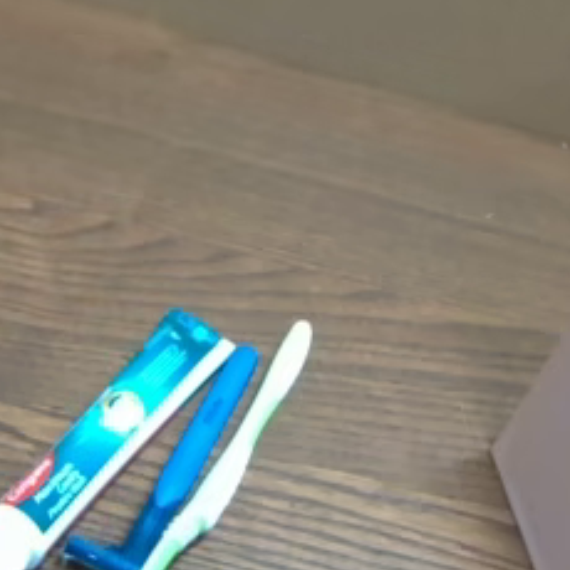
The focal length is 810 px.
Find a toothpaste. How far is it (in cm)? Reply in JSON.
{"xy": [184, 353], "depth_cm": 31.7}
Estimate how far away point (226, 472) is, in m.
0.281
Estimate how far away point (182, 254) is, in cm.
38.5
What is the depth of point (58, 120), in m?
0.453
